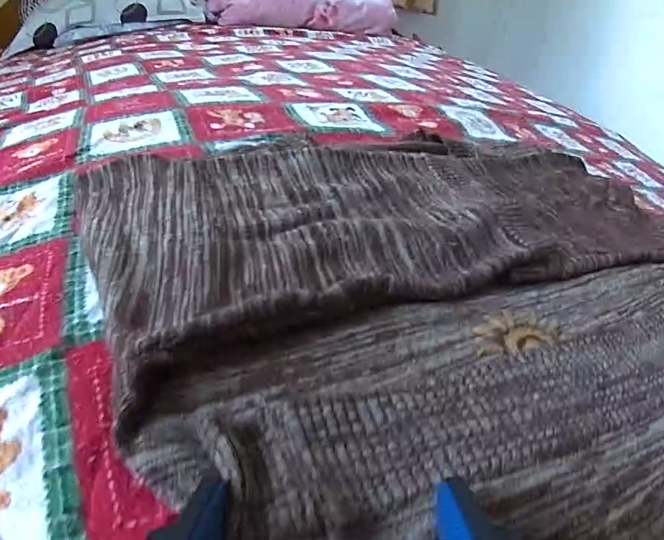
**Where in the image do you see the small sun-like emblem, and how far from the camera (in m)?**
(515, 337), 0.186 metres

**What's the depth of the brown knitted sweater located at (419, 326) in this frame? (in m)**
0.186 metres

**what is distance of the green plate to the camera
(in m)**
The camera can't see the green plate from here.

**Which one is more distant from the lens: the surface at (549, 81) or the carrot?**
I don't see a carrot.

